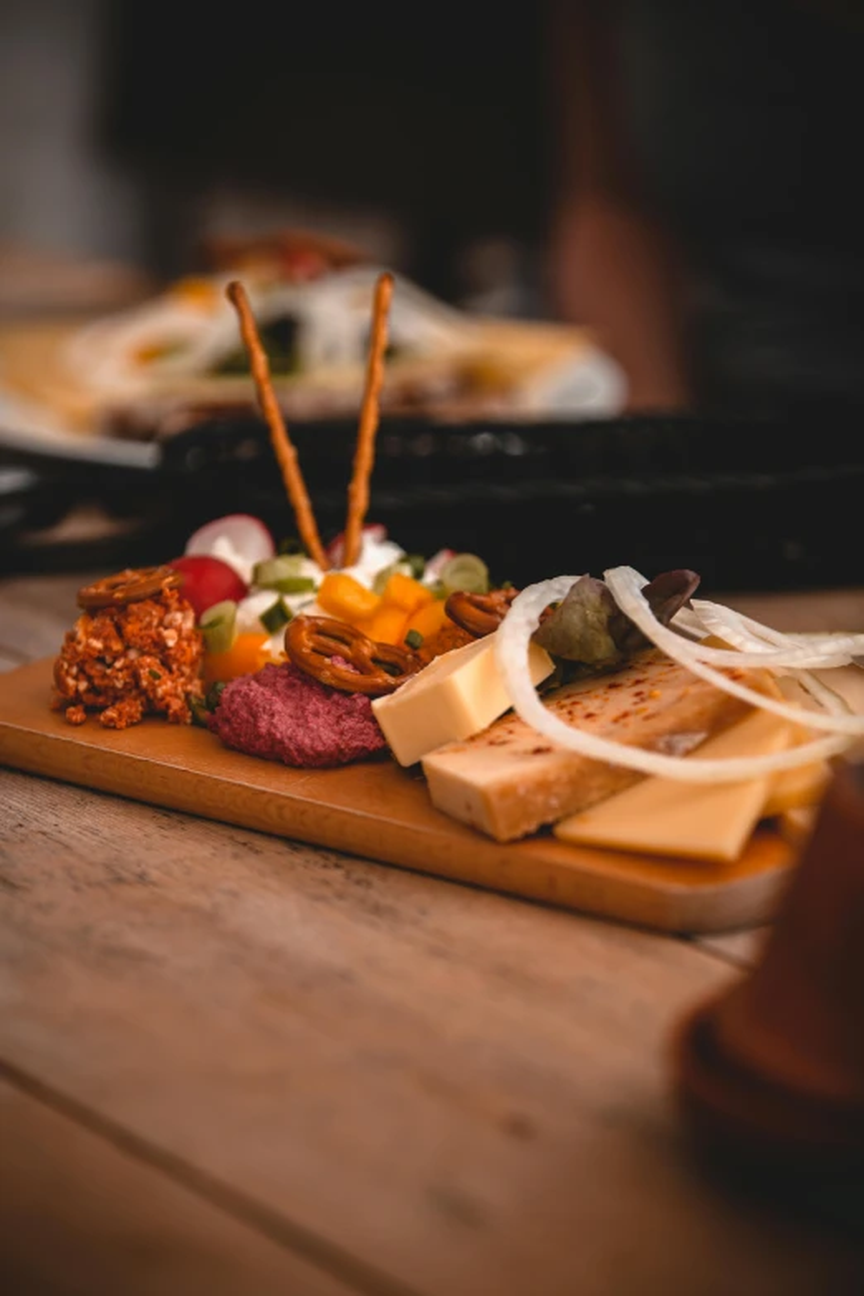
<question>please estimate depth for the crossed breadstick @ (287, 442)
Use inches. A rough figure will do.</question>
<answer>Approximately 22 inches.</answer>
